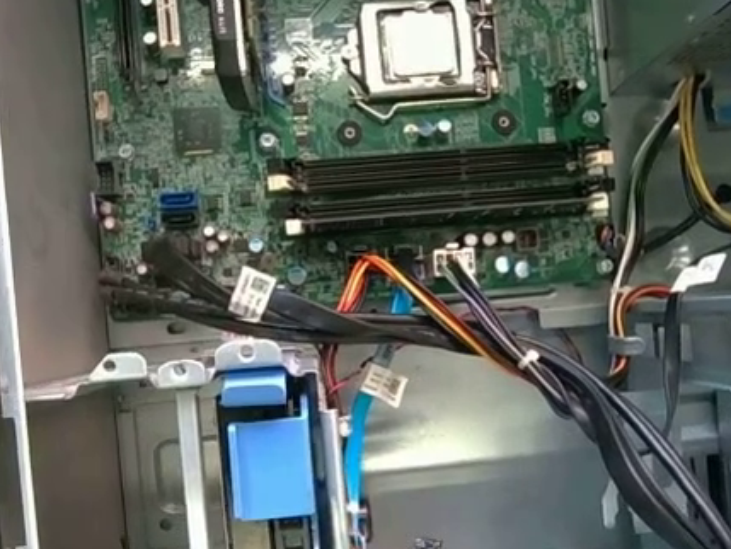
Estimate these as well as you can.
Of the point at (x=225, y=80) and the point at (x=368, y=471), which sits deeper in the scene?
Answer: My answer is the point at (x=368, y=471).
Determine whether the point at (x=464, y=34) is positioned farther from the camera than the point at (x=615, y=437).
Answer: yep
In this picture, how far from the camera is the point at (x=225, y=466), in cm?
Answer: The depth is 17.8 cm.
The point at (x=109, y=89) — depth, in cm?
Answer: 31.9 cm from the camera.
